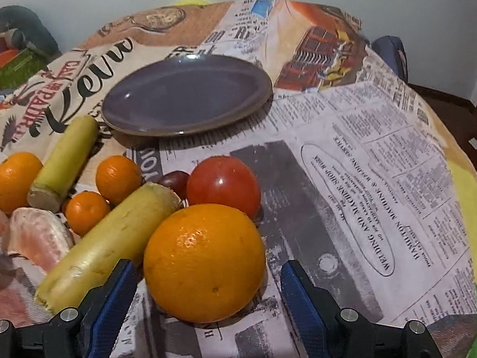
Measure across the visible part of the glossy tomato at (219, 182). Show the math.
True size ≈ 4.6 cm
Edge pixels: (189, 175), (260, 193)
Size in pixels = √((260 − 189)² + (193 − 175)²) = 73 px
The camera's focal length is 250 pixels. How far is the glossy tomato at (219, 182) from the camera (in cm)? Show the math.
Depth = focal length × true size ÷ size in pixels = 250 × 4.6 ÷ 73 = 15.8 cm
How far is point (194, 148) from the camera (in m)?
0.218
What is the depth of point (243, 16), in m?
0.435
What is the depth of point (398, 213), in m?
0.150
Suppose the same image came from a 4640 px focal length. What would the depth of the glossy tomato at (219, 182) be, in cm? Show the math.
Depth = focal length × true size ÷ size in pixels = 4640 × 4.6 ÷ 73 = 292.4 cm
